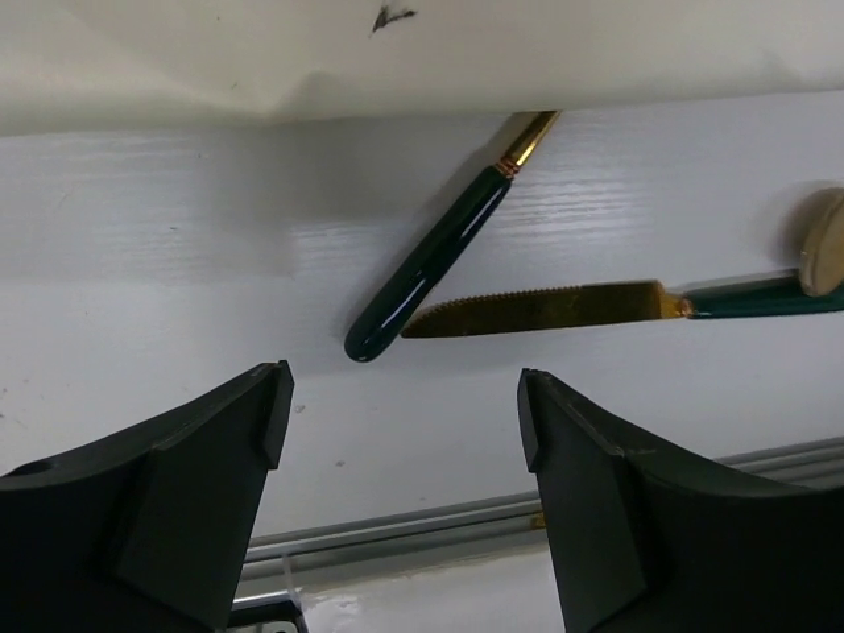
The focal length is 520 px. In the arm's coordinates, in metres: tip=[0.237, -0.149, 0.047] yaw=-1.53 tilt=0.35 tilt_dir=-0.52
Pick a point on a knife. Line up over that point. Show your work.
Knife: pixel (628, 302)
Spot straight below the gripper: (385, 311)
Offset right in the picture ≈ 0.096 m
Offset up in the picture ≈ -0.009 m
Picture right, in the arm's axes = (cos(yaw), sin(yaw)) = (cos(-1.53), sin(-1.53)) = (0.041, -0.999)
Picture up, in the arm's axes = (-sin(yaw), cos(yaw)) = (0.999, 0.041)
Move = offset right * picture right + offset up * picture up = 0.096 * (0.041, -0.999) + (-0.009) * (0.999, 0.041) = (-0.005, -0.096) m
Target = tip + move = (0.237, -0.149) + (-0.005, -0.096) = (0.232, -0.245) m
Distance to move = sqrt((-0.005)^2 + (-0.096)^2) = 0.096 m
Lined up already (within 0.02 m)? 0.096 >= 0.02, so no
